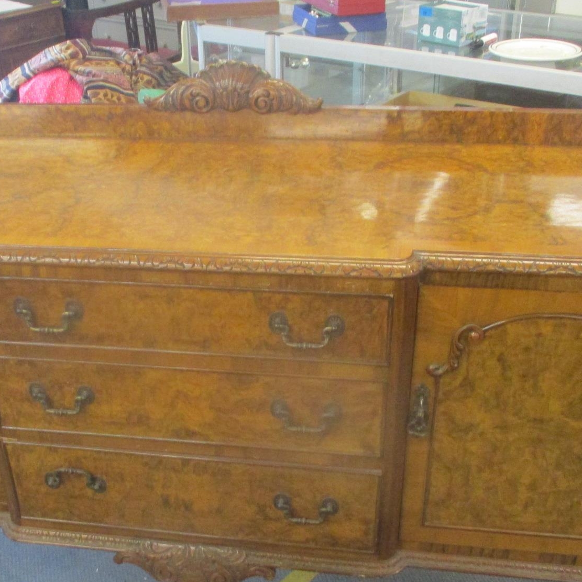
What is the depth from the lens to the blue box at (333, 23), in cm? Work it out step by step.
Edges: (292, 17), (385, 29)
Physical size across the line of sight ≈ 24.2 cm
Size in pixels = √((385 − 292)² + (29 − 17)²) = 94 px
Focal length ≈ 830 px
Depth = focal length × physical size / size in pixels = 830 × 24.2 / 94 = 213.7 cm
